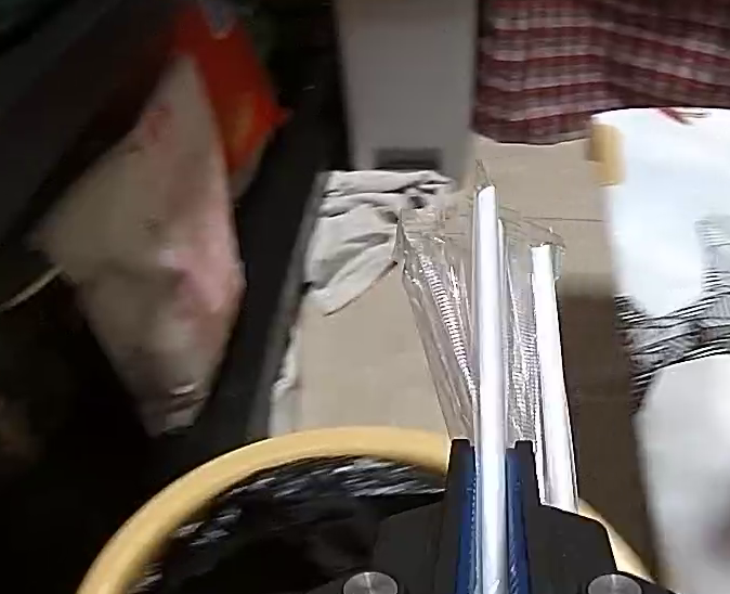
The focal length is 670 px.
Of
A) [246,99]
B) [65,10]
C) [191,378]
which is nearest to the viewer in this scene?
[65,10]

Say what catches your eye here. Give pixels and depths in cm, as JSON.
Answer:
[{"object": "bin", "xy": [104, 564], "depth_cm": 28.8}, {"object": "straw packet", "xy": [494, 336], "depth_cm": 12.7}]

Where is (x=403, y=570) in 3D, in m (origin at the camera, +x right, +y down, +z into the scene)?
(0.004, 0.036, 0.084)

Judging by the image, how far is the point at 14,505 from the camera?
1.435 ft

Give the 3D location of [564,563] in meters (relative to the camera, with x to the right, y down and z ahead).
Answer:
(0.026, 0.036, 0.082)

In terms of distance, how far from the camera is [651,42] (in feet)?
2.945

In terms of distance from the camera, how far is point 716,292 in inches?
12.88

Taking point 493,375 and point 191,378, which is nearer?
point 493,375

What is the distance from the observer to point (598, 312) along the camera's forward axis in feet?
2.438

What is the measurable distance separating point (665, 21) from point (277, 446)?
87.9 centimetres

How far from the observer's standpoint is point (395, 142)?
0.874 m

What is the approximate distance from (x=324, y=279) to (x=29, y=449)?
0.421m

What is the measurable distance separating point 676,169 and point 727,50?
0.606 meters

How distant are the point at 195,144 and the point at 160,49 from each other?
93 millimetres

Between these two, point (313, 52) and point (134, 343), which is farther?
point (313, 52)

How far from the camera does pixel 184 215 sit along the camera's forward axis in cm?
51.4

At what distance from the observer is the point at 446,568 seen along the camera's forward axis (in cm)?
8.1

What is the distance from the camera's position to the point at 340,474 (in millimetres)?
307
